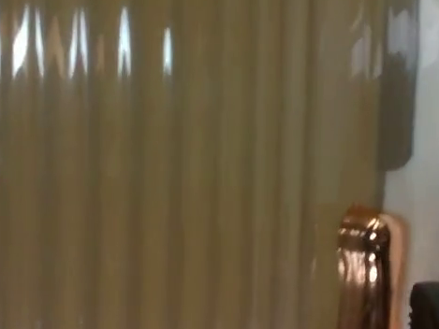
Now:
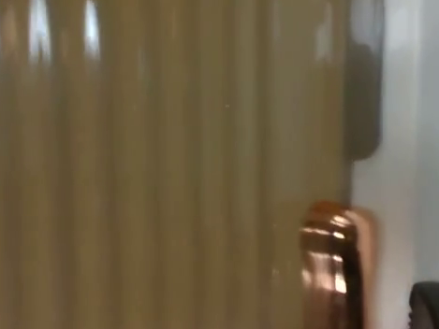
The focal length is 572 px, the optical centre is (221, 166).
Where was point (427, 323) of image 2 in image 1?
on the gripper
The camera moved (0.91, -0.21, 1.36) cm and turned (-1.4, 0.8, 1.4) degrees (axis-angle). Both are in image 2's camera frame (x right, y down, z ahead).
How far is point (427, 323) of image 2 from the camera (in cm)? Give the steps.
Match in image 1: it moves with the camera, so can't triangulate
Depth ~ 10.5 cm
